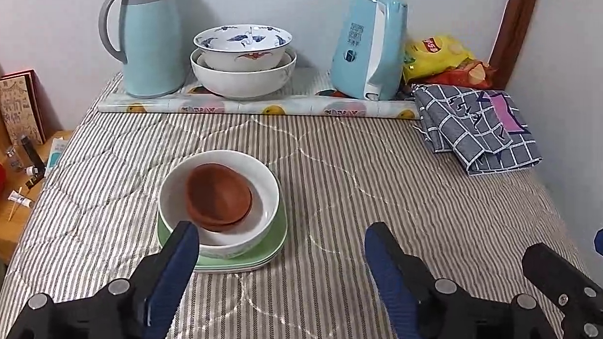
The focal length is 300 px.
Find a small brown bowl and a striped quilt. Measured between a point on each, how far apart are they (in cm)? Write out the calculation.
Small brown bowl: pixel (219, 196), depth ≈ 31.3 cm
Striped quilt: pixel (336, 299), depth ≈ 28.9 cm
Gap across the image ≈ 16.6 cm
Depth gap = 31.3 − 28.9 = 2.4 cm
Distance = √(gap across the image² + depth gap²) = √(16.6² + 2.4²) = 16.8 cm
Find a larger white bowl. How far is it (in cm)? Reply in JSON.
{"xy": [243, 78], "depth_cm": 46.6}
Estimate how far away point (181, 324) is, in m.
0.253
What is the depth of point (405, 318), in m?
0.072
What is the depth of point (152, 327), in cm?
6.7
